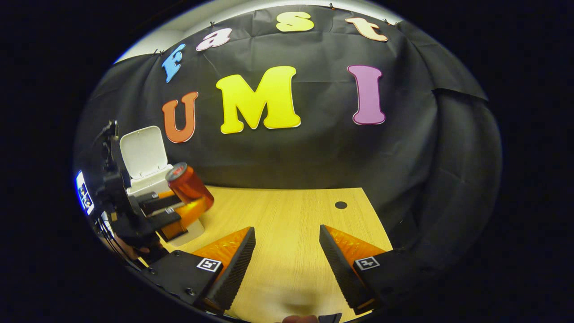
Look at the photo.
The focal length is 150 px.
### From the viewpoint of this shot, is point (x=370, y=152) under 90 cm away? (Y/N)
Y

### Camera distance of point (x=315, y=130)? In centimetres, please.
55.7

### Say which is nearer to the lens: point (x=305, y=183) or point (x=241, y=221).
point (x=241, y=221)

